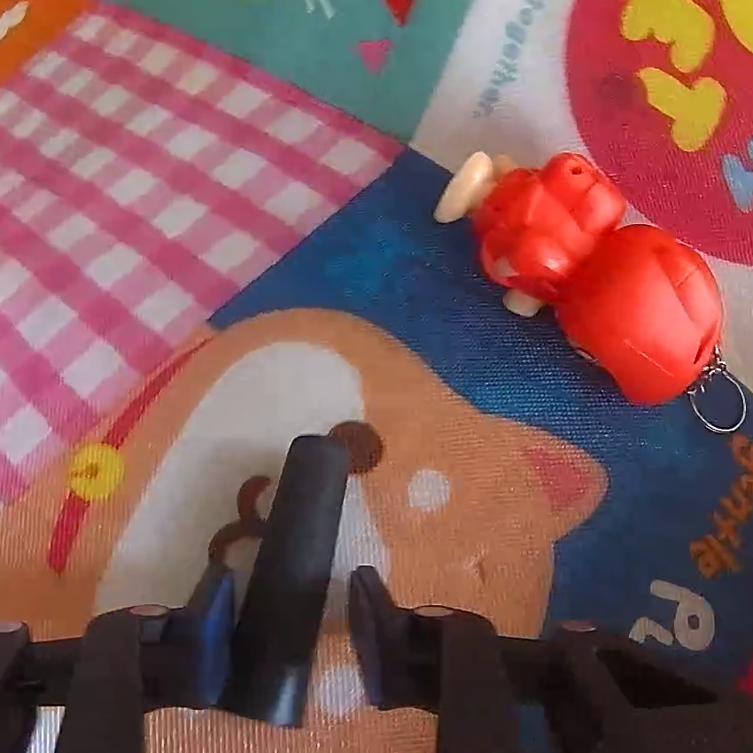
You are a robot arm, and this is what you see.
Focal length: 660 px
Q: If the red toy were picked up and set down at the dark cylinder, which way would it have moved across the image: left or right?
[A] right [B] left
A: B
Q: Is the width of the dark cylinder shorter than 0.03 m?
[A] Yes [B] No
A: A
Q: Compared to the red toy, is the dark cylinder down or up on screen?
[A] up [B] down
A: B
